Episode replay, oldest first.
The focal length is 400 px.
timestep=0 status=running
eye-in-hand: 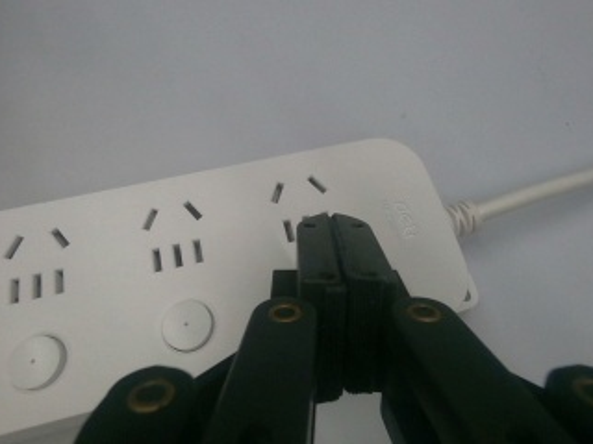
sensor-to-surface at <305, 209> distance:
13 cm
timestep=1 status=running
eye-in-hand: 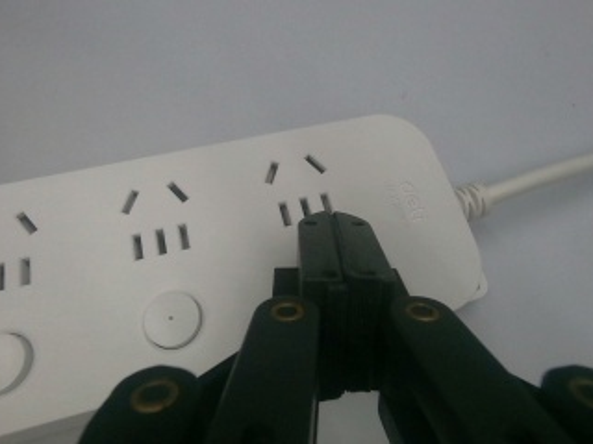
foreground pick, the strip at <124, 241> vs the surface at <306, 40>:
the strip at <124, 241>
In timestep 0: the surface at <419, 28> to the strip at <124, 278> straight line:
19 cm
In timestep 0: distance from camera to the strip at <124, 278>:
12 cm
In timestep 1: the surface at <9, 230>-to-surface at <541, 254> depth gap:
4 cm
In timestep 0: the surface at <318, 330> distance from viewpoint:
7 cm
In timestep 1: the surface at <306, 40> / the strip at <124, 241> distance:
13 cm
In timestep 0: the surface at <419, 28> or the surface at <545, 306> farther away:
the surface at <419, 28>
